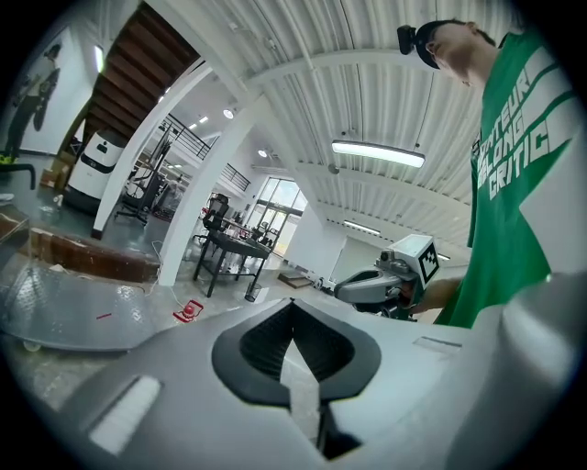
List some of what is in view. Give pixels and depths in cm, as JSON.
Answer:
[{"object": "jug", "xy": [187, 309], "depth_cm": 65.0}]

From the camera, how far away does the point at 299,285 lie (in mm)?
4235

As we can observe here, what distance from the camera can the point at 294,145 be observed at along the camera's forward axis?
241.0 centimetres

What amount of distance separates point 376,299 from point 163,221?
4.02 m

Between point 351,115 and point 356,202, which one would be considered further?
point 356,202

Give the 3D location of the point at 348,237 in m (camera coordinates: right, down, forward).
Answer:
(2.015, 0.176, 4.883)

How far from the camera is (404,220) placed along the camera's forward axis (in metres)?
3.06

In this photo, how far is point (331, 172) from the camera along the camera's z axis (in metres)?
2.13

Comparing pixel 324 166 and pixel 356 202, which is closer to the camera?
pixel 324 166

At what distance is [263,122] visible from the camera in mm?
1762

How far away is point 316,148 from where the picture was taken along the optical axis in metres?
2.26

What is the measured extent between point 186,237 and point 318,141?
240.7 cm

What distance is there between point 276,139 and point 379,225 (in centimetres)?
368.9

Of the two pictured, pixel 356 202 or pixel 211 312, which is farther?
pixel 356 202

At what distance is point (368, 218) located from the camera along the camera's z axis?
3.89 meters

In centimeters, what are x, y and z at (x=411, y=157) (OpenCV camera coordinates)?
(134.1, -85.2, 118.0)

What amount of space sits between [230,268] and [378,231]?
163.28 inches

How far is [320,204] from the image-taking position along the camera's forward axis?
4.52 m
